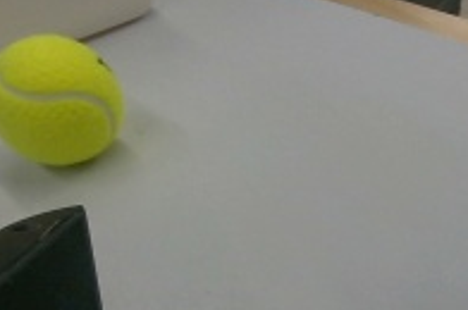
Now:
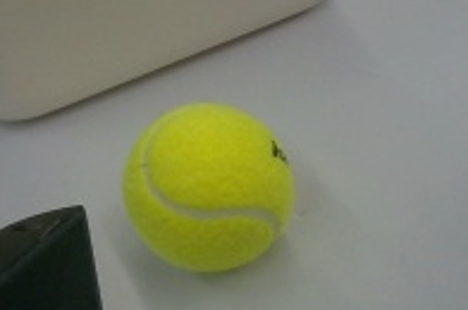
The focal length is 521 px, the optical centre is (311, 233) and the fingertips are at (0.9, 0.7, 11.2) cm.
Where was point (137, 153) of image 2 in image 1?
out of view
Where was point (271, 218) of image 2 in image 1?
[104, 107]
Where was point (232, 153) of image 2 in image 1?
[64, 54]
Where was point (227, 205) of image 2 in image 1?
[65, 89]
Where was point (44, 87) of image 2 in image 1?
out of view
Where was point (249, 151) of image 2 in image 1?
[78, 55]
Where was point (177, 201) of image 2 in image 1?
[25, 89]
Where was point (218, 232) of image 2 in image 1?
[61, 111]
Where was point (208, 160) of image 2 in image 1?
[46, 58]
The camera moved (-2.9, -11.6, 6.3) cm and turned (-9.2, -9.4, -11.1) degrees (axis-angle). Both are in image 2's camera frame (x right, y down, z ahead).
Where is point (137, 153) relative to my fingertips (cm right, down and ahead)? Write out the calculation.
Match in image 1: out of view, so can't triangulate
Depth by eye ≈ 18.9 cm
Right of the camera = (x - centre x) × depth / focal length = (137 - 311) × 18.9 / 521 = -6.3 cm
Down from the camera = (y - centre y) × depth / focal length = (153 - 233) × 18.9 / 521 = -2.9 cm
Offset = (right, down, depth) - fingertips = (-6.3, -2.9, 18.9) - (0.9, 0.7, 11.2) = (-7.2, -3.6, 7.7) cm
Between the fingers? no
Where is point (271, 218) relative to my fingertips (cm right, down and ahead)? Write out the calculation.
Match in image 1: (104, 107)
Lens distortion: small
Without the rotation = (104, 107) rotated by (9.2, 9.4, 11.1) degrees = (224, -8)
Disparity in y = -8 - 218 = -226 px
Pixels from centre = -8 - 233 = -241 px
Depth = (focal length × move down - pixels from centre × move ahead) / disparity = (521 × (-11.6) - (-241) × 6.3) / (-226) = (-6043.6 - (-1518.3)) / (-226) = -4525.3 / (-226) = 20.0 cm
Right of the camera = (x - centre x) × depth / focal length = (271 - 311) × 20.0 / 521 = -1.5 cm
Down from the camera = (y - centre y) × depth / focal length = (218 - 233) × 20.0 / 521 = -0.6 cm
Offset = (right, down, depth) - fingertips = (-1.5, -0.6, 20.0) - (0.9, 0.7, 11.2) = (-2.4, -1.3, 8.8) cm
Between the fingers? no
